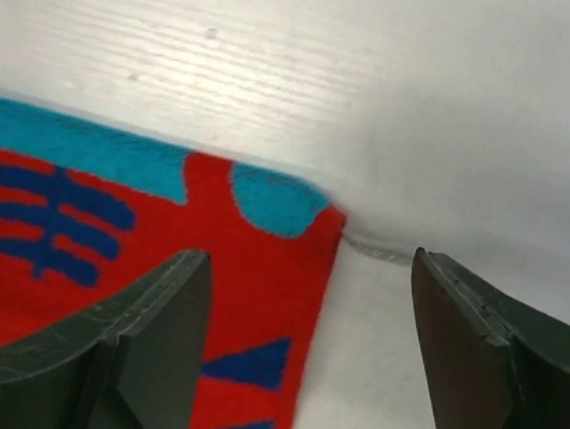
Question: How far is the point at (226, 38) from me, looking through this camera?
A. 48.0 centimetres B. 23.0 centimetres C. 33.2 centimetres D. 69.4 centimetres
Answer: B. 23.0 centimetres

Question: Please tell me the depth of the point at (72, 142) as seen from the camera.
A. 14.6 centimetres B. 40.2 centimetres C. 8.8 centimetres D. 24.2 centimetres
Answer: D. 24.2 centimetres

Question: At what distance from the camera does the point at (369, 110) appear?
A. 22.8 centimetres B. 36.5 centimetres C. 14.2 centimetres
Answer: A. 22.8 centimetres

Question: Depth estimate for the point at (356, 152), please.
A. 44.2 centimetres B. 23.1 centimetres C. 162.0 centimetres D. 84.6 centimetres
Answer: B. 23.1 centimetres

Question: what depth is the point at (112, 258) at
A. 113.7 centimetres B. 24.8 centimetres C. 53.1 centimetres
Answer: B. 24.8 centimetres

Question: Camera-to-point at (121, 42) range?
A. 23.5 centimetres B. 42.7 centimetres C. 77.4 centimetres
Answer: A. 23.5 centimetres

